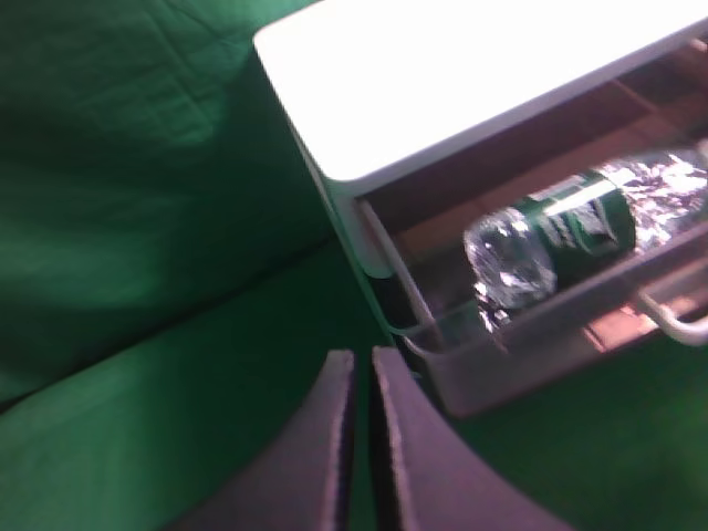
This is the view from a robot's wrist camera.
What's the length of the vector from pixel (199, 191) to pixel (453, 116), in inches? Best guess: 12.9 in.
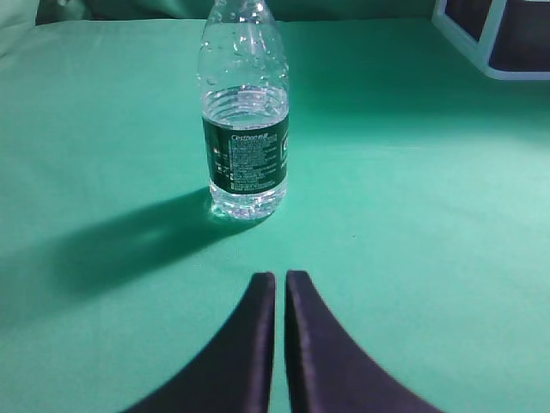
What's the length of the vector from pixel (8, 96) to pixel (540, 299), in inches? Best guess: 21.1 in.
